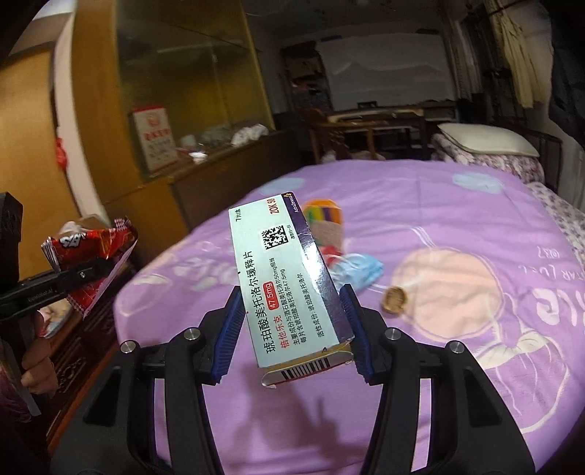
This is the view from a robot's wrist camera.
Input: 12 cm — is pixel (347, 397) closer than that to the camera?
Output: No
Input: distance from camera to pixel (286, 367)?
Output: Around 8.4 cm
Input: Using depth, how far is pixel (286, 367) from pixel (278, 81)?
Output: Around 357.3 cm
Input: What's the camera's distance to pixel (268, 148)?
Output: Around 108.9 cm
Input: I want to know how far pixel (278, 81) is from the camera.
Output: Around 279.4 cm
